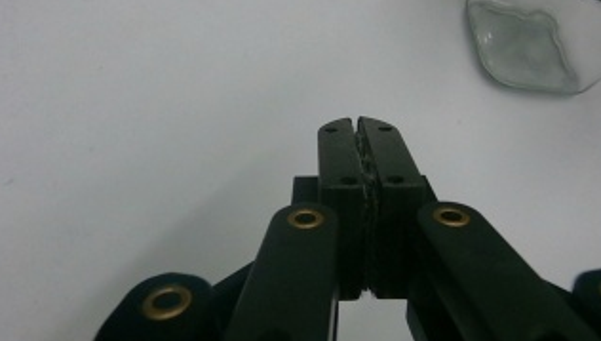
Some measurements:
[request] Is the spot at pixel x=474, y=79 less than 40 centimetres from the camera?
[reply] Yes
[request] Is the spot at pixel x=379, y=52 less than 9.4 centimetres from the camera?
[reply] No
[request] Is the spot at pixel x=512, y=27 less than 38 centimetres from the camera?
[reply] Yes
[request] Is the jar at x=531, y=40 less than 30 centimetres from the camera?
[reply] Yes
